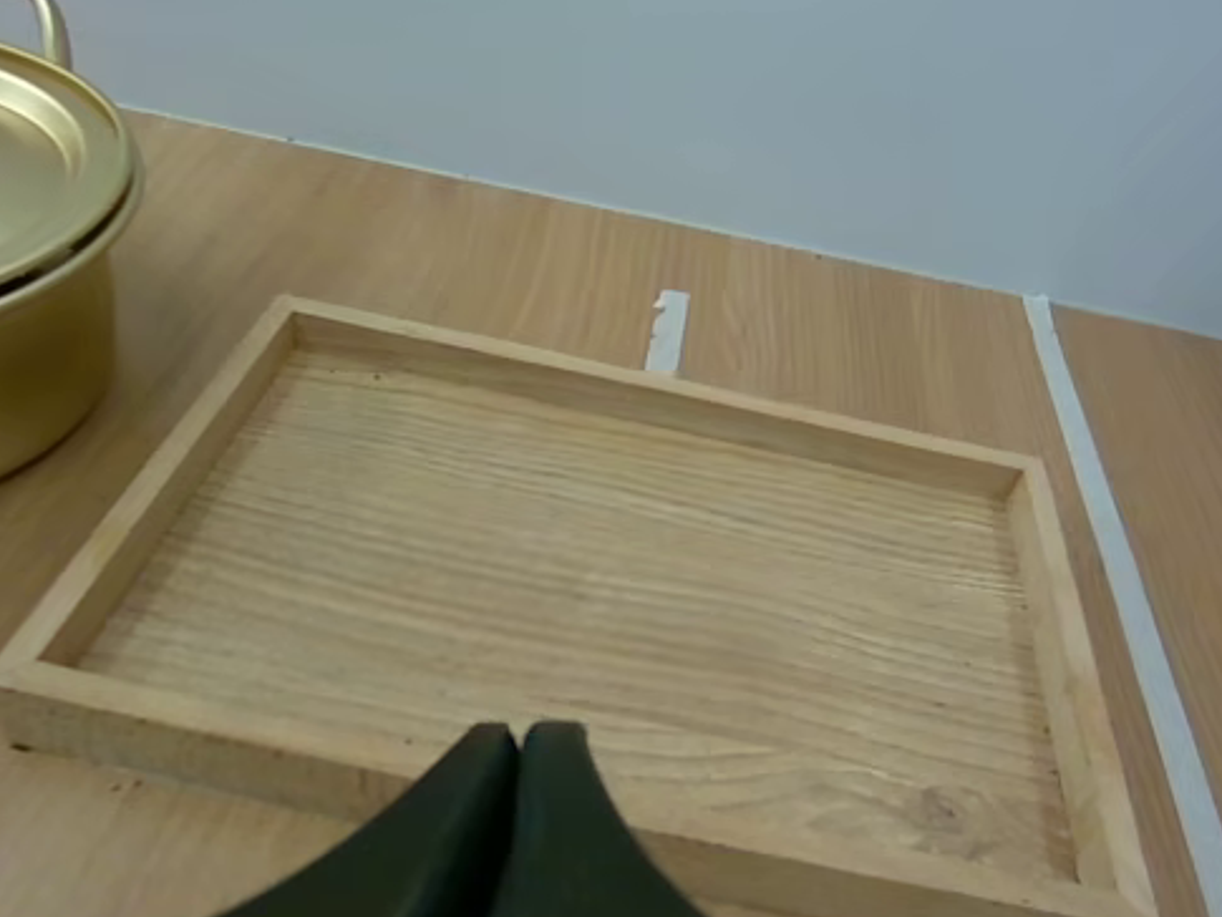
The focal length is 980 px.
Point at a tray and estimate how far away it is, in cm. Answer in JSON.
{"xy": [404, 535], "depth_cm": 27.7}
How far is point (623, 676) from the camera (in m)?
0.255
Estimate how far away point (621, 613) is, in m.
0.269
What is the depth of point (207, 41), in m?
0.421
